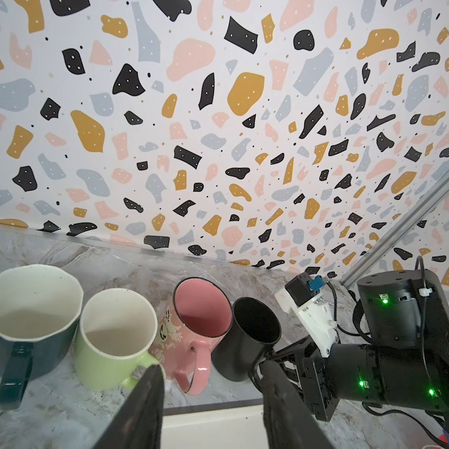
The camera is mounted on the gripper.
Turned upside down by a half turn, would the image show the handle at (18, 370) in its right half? Yes
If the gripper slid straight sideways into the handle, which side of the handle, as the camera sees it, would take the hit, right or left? Right
